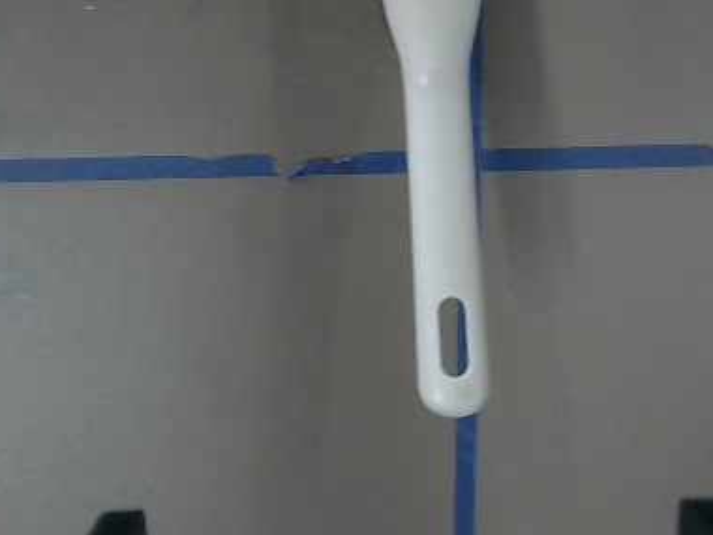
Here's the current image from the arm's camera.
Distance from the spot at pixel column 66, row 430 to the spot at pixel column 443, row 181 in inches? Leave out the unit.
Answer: 8.5
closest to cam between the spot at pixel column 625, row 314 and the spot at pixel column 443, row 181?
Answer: spot at pixel column 443, row 181
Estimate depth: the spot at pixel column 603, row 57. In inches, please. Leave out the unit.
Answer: 14.3
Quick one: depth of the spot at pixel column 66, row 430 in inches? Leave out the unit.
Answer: 15.8
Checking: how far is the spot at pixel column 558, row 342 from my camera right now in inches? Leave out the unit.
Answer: 15.7
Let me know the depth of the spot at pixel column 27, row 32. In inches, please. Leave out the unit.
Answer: 13.7
